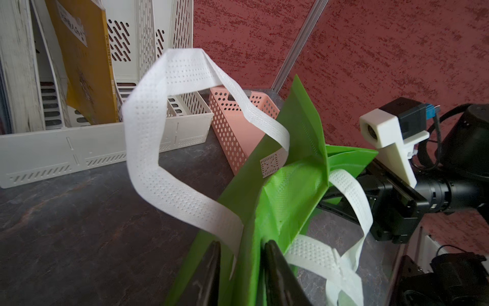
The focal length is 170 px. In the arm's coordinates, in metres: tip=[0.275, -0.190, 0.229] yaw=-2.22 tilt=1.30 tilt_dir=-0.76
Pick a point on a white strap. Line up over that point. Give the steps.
White strap: pixel (184, 71)
Spot straight below the gripper: (242, 249)
Offset right in the picture ≈ -0.056 m
Offset up in the picture ≈ 0.068 m
Picture right, in the arm's axes = (cos(yaw), sin(yaw)) = (cos(-2.22), sin(-2.22)) = (-0.605, -0.797)
Picture up, in the arm's axes = (-sin(yaw), cos(yaw)) = (0.797, -0.605)
Move = offset right · picture right + offset up · picture up = -0.056 · (-0.605, -0.797) + 0.068 · (0.797, -0.605) = (0.088, 0.003) m
Goal = tip + move = (0.275, -0.190) + (0.088, 0.003) = (0.363, -0.187) m
Distance to move = √(0.088² + 0.003²) = 0.088 m
Lined up before the move (within 0.02 m)? 0.088 ≥ 0.02, so no
